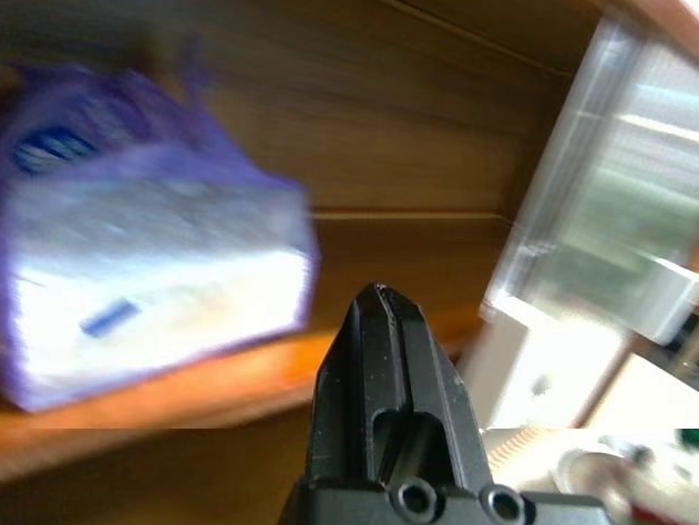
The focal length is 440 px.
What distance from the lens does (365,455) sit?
0.066 meters

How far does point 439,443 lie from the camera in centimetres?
6.2

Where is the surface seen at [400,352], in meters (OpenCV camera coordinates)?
(0.009, 0.015, 0.073)

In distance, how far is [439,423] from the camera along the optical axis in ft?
0.206

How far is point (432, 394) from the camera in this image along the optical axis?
6.6 centimetres

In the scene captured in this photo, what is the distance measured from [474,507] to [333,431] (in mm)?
25

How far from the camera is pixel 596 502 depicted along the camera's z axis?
6.5 centimetres

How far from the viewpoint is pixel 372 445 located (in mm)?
68

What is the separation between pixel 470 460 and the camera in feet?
0.226

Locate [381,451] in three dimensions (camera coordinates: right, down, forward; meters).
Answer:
(0.005, 0.028, 0.063)

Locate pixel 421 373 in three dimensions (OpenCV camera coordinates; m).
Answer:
(0.012, 0.018, 0.070)

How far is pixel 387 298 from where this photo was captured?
0.473 feet

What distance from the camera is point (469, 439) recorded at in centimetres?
7.2

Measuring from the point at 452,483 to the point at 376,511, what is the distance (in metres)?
0.014

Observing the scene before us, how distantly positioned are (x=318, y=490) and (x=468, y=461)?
0.027m

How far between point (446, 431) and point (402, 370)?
0.012 metres
